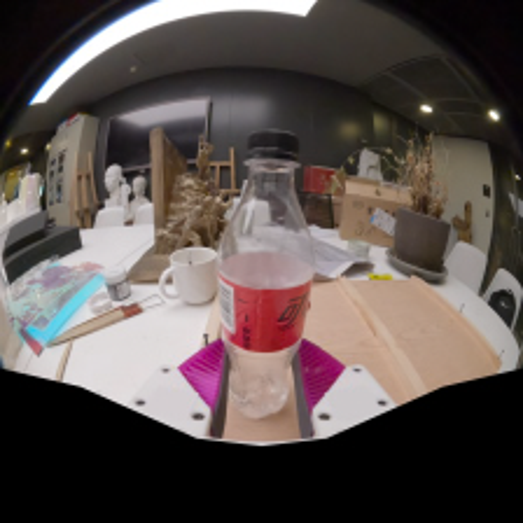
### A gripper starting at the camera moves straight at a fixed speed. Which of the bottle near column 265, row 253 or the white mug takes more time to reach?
the white mug

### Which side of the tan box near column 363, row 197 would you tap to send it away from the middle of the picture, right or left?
left

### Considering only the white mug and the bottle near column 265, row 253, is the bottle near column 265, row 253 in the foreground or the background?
the foreground

